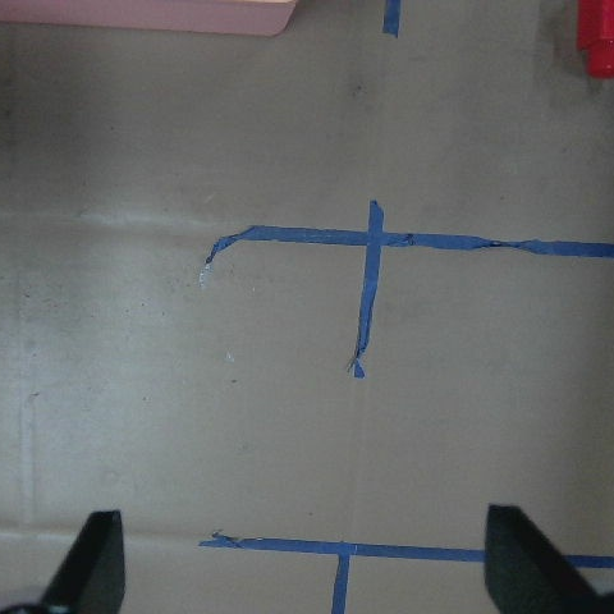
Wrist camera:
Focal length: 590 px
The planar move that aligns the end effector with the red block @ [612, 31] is 205 mm right and 203 mm up.
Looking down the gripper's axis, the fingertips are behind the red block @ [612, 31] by 227 mm.
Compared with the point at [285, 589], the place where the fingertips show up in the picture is higher.
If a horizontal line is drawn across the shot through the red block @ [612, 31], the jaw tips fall below it.
